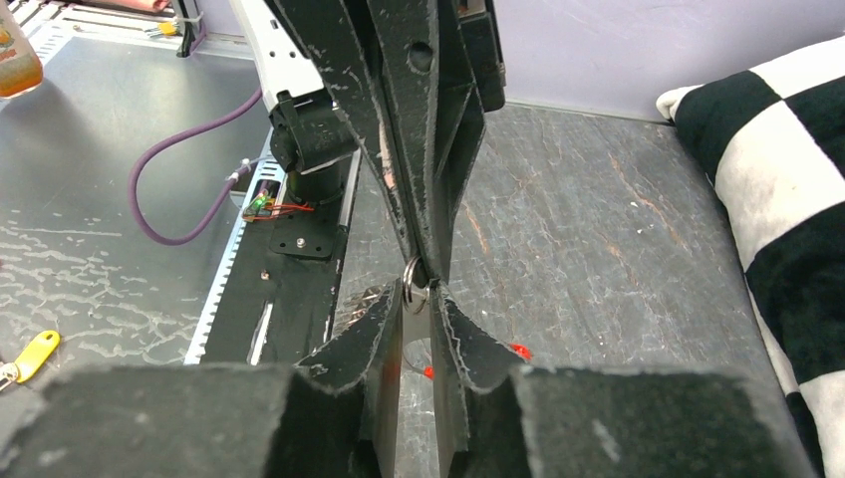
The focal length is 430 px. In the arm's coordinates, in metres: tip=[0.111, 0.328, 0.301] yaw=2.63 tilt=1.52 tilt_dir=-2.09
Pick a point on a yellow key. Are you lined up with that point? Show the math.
Yellow key: pixel (42, 346)
Going straight down, the gripper lands at: (374, 449)
Offset right in the picture ≈ -0.310 m
Offset up in the picture ≈ 0.078 m
Picture right, in the arm's axes = (cos(yaw), sin(yaw)) = (cos(2.63), sin(2.63)) = (-0.872, 0.490)
Picture up, in the arm's axes = (-sin(yaw), cos(yaw)) = (-0.490, -0.872)
Move = offset right * picture right + offset up * picture up = -0.310 * (-0.872, 0.490) + 0.078 * (-0.490, -0.872) = (0.232, -0.220) m
New position = tip + move = (0.111, 0.328) + (0.232, -0.220) = (0.343, 0.108) m
Distance to move = sqrt(0.232^2 + (-0.220)^2) = 0.320 m
Lined up (within 0.02 m)? 0.320 >= 0.02, so no
